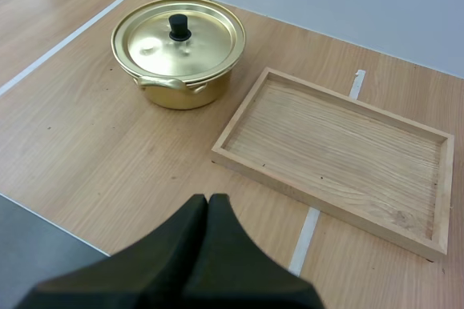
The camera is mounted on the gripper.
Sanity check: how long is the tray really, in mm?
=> 260 mm
